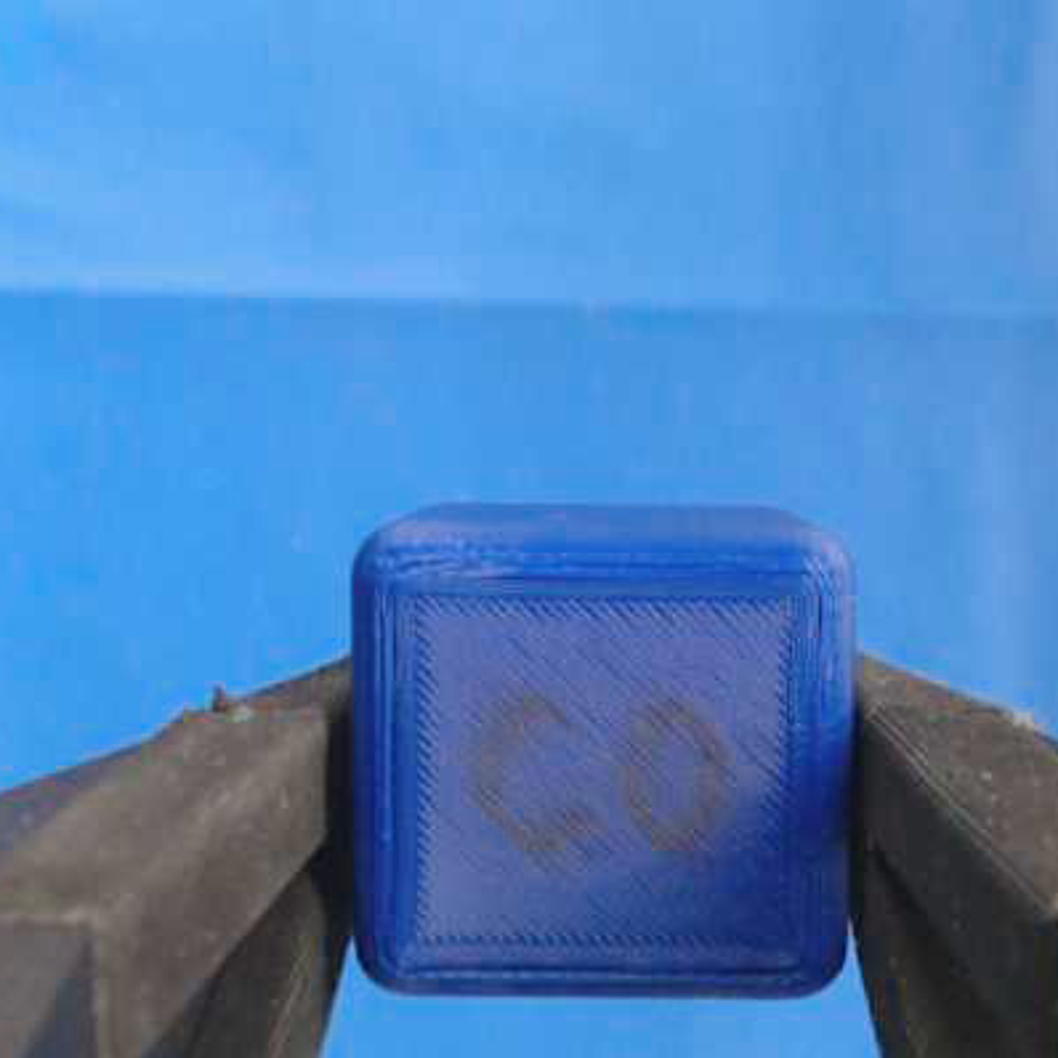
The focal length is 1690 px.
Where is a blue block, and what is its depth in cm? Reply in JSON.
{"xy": [602, 753], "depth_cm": 13.8}
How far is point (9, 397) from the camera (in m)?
0.349
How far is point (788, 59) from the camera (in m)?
0.358
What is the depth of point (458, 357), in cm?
35.4
